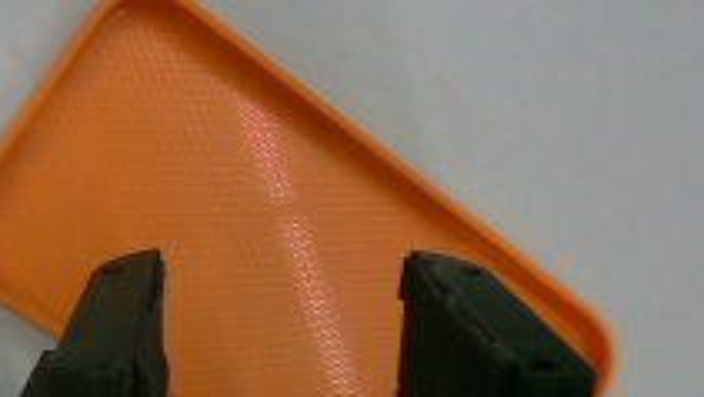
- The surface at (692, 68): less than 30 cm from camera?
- Yes.
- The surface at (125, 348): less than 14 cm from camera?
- Yes.
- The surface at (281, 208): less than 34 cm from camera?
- Yes.
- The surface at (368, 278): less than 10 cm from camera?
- No.
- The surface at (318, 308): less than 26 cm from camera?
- Yes.
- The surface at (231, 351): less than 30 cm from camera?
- Yes.
